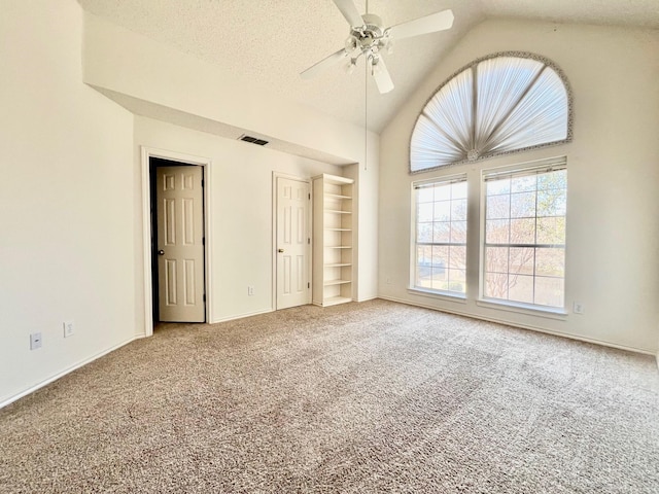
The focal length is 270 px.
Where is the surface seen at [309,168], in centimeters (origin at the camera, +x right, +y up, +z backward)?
(-34, 133, -458)

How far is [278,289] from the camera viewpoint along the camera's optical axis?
427 centimetres

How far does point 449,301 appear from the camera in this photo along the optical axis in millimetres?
4148

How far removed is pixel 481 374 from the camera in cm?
229

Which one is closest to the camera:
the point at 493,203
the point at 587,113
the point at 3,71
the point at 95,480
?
the point at 95,480

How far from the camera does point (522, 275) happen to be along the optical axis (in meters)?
3.53

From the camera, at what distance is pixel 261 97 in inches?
138

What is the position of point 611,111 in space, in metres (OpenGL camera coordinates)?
(2.94, 1.41, -2.82)

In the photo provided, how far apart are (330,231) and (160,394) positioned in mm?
3444

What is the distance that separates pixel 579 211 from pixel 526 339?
154 cm

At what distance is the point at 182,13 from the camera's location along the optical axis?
8.48 feet

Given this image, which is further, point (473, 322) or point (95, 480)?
point (473, 322)

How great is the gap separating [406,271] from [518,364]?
2.39 metres

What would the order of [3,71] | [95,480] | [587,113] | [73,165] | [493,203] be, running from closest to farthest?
[95,480], [3,71], [73,165], [587,113], [493,203]

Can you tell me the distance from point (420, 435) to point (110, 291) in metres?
3.06

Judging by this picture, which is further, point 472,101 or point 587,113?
point 472,101

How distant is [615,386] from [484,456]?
61.8 inches

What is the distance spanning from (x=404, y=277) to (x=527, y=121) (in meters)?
2.76

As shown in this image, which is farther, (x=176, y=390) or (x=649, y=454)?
(x=176, y=390)

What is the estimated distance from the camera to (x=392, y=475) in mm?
1286

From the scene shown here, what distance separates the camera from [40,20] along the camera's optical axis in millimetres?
2064

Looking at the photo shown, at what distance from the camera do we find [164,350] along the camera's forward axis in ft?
8.99

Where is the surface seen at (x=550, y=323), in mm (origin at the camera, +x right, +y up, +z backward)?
(2651, -921, -3246)
